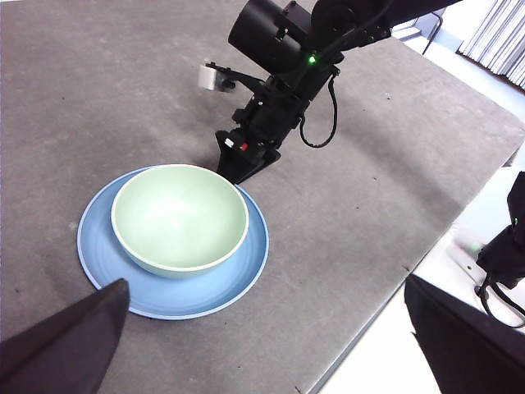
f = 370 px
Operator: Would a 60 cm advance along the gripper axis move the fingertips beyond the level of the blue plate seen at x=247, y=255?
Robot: Yes
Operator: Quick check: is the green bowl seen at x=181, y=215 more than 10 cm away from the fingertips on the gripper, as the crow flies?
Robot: Yes
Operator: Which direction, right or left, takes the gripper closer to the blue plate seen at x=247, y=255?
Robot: Left
